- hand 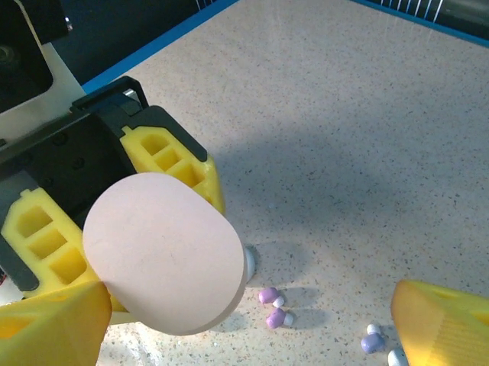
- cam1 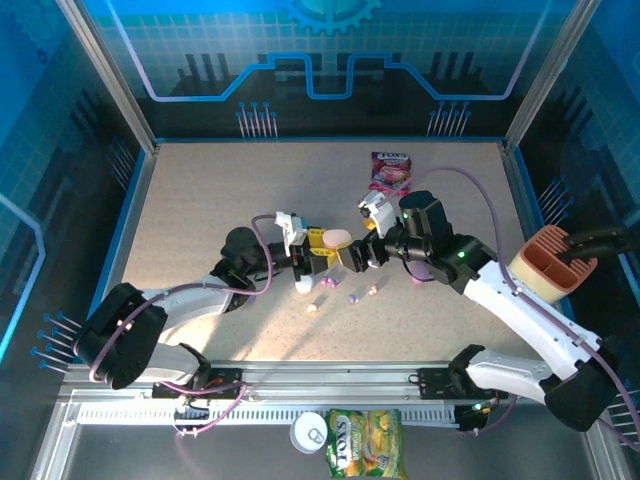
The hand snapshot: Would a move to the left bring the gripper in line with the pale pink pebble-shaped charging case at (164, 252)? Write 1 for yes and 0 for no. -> 1
